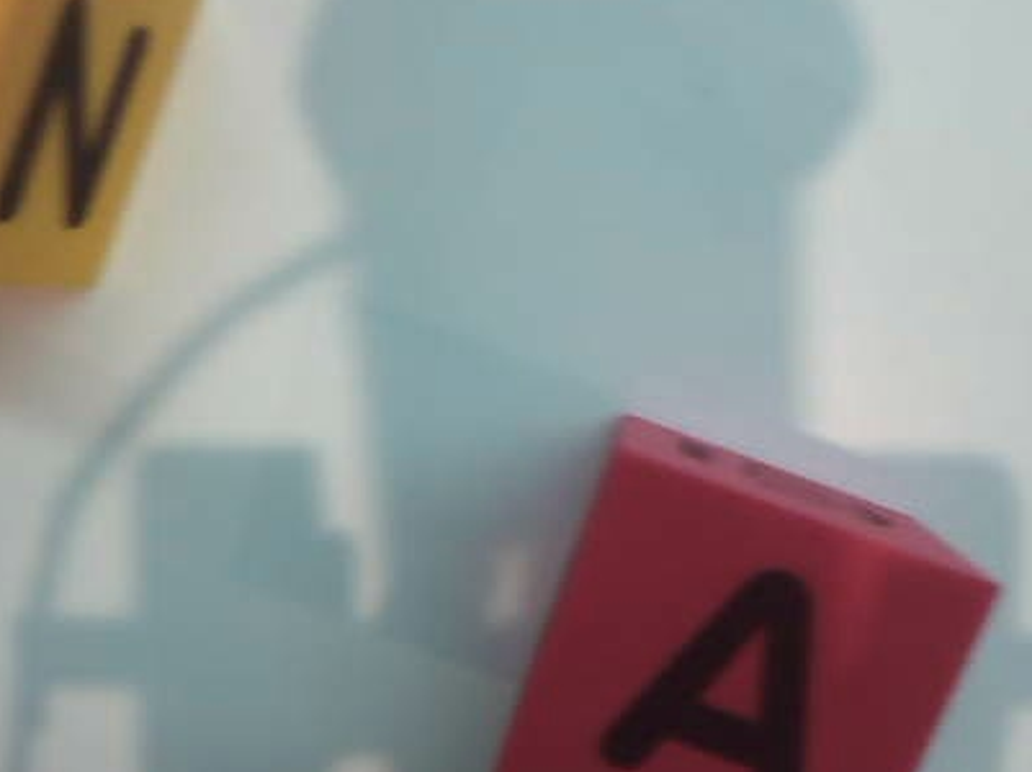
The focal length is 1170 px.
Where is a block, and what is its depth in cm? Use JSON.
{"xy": [760, 636], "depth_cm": 14.8}
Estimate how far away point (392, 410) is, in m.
0.195
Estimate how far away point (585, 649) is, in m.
0.150
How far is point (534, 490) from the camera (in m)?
0.197
